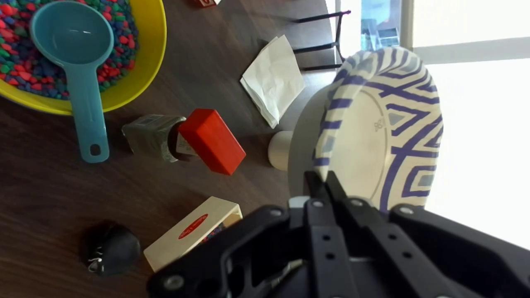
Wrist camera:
the orange block located at column 205, row 131 broader than 9 centimetres
Reply YES or NO.
Answer:
NO
Please identify which of the orange block located at column 205, row 131 and the yellow bowl located at column 120, row 94 is nearest the camera.
Answer:
orange block
What distance separates the scoop located at column 72, row 36 from the camera? Report lengths in cm. A rough figure will do. Digits only.
Answer:
28
